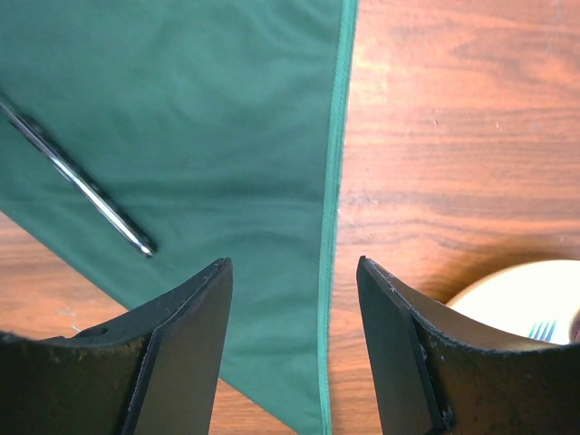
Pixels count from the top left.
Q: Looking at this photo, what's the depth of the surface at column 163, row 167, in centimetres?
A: 23.6 centimetres
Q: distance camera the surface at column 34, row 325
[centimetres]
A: 26.6 centimetres
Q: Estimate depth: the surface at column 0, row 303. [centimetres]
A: 25.9 centimetres
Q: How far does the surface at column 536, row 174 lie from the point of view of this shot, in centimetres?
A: 25.4 centimetres
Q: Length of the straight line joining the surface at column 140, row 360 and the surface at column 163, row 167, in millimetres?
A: 192 millimetres
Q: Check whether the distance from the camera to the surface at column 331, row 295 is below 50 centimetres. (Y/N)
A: Y
